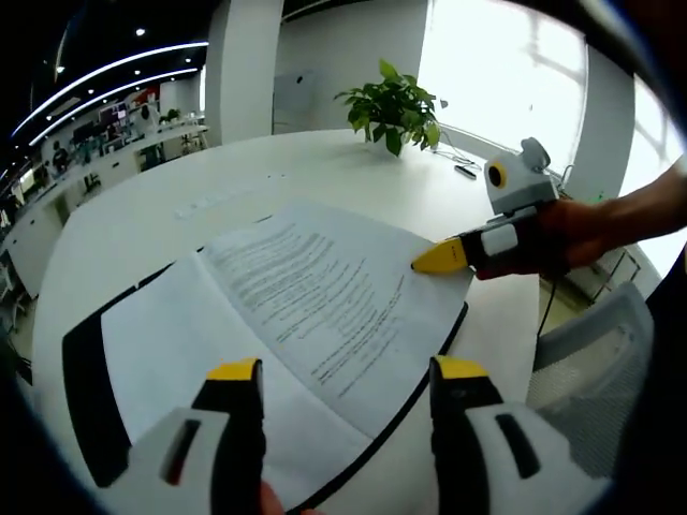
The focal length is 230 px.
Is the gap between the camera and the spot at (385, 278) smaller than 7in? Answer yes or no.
no

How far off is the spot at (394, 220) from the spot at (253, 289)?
10.5in

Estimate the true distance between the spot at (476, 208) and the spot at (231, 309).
22.5in

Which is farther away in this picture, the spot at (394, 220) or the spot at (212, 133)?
the spot at (212, 133)

